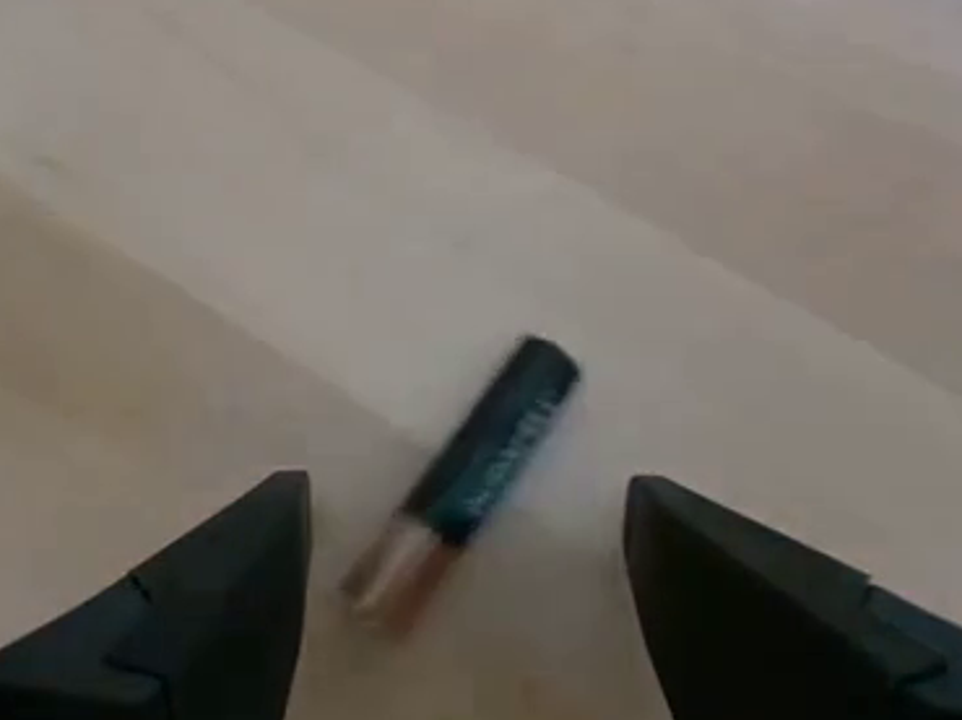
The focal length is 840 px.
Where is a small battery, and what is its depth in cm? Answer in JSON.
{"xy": [456, 495], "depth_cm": 10.4}
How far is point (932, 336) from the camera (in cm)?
11.0
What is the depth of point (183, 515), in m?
0.107
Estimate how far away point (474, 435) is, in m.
0.106
